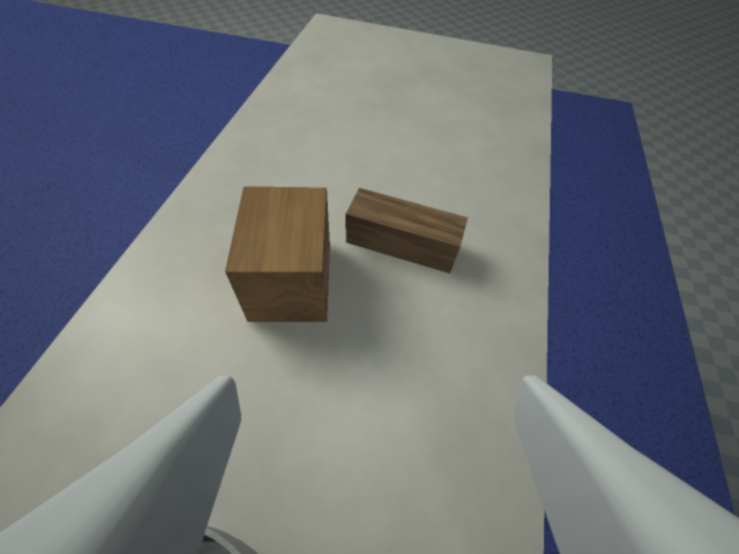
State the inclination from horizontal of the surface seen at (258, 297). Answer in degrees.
90
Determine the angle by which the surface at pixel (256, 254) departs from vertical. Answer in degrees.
90
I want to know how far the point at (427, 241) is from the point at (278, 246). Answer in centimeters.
11.8
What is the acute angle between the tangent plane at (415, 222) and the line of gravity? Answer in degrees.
90
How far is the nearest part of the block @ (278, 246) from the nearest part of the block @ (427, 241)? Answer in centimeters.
1.4
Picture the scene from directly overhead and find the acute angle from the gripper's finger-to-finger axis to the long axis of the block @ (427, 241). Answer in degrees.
18
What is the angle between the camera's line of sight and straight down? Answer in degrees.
34
